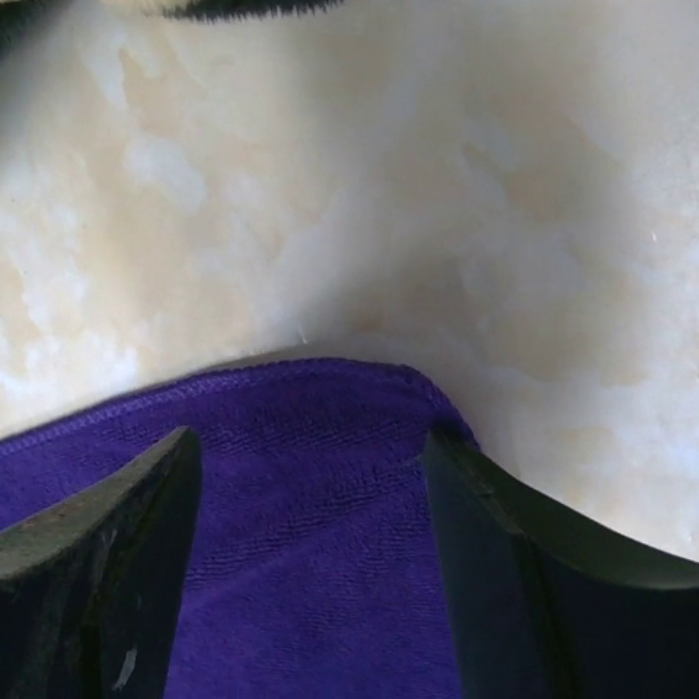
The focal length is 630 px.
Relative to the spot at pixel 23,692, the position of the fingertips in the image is higher.
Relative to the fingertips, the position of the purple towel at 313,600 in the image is lower.
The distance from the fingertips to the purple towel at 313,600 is 5.8 centimeters.
